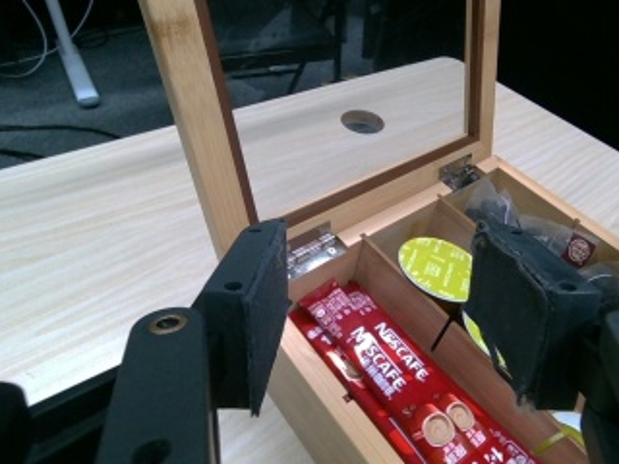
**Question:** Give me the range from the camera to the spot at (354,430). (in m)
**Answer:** ~0.17 metres

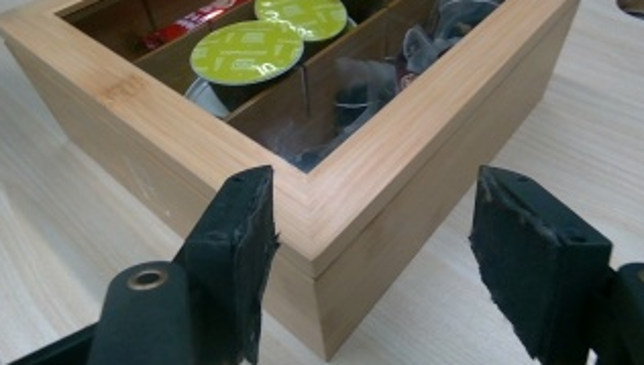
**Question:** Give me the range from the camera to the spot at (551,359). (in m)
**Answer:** ~0.07 metres

